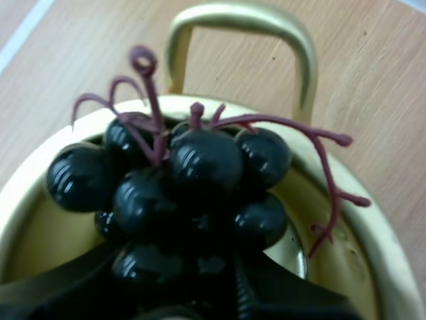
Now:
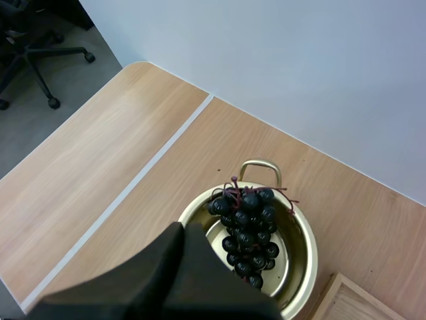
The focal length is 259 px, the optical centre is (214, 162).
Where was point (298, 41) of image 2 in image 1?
out of view
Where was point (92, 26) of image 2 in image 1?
out of view
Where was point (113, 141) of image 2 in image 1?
out of view
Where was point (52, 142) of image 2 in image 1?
out of view
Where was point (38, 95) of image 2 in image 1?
out of view
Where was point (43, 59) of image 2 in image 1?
out of view
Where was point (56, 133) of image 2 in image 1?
out of view
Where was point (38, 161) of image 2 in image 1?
out of view
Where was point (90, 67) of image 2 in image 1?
out of view
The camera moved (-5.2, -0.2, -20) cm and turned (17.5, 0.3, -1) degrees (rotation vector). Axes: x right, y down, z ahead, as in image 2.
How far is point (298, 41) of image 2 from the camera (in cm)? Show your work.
Same point in image 1: out of view, so can't triangulate
Estimated depth ≈ 27.1 cm
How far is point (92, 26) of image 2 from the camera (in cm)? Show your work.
Same point in image 1: out of view, so can't triangulate
Estimated depth ≈ 184.0 cm
